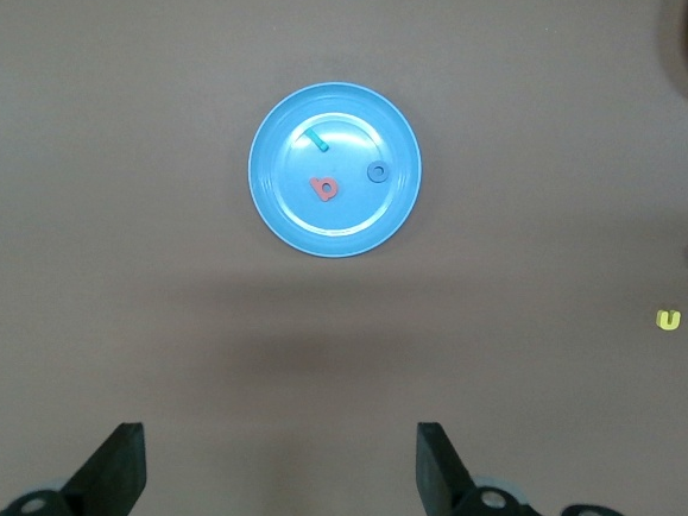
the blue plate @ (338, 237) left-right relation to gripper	right
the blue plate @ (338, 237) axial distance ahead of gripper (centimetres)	40
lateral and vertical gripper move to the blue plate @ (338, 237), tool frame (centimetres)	right by 4 / up by 5
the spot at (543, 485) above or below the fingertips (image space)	below
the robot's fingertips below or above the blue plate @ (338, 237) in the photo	below
